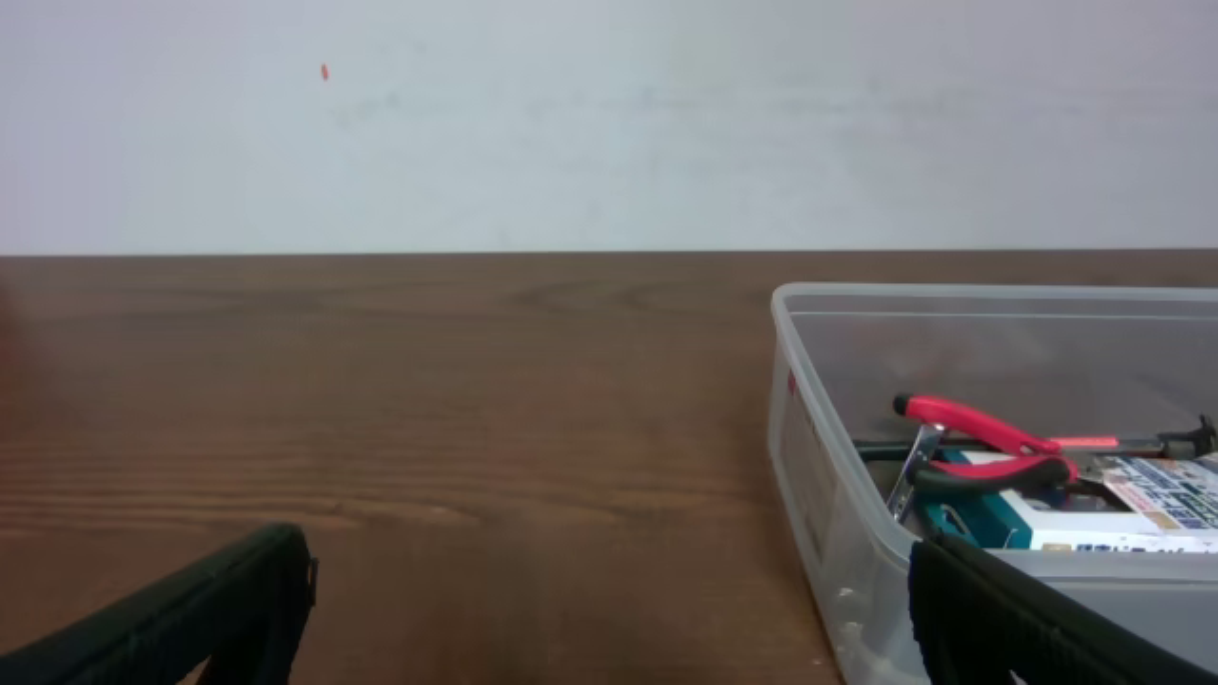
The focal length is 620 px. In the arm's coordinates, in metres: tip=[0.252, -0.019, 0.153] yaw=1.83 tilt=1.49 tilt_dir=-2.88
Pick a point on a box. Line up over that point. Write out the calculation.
Box: at (1076, 360)
Spot straight below the gripper: below the picture
Error right in the picture ≈ 0.271 m
Error up in the picture ≈ 0.239 m
Picture right, in the arm's axes = (cos(yaw), sin(yaw)) = (cos(1.83), sin(1.83)) = (-0.256, 0.967)
Picture up, in the arm's axes = (-sin(yaw), cos(yaw)) = (-0.967, -0.256)
Move = error right × picture right + error up × picture up = 0.271 × (-0.256, 0.967) + 0.239 × (-0.967, -0.256) = (-0.300, 0.201) m
New position = tip + move = (0.252, -0.019) + (-0.300, 0.201) = (-0.048, 0.182) m
Distance to move = √((-0.300)² + 0.201²) = 0.361 m
Lined up to begin with (within 0.02 m)? 0.361 ≥ 0.02, so no
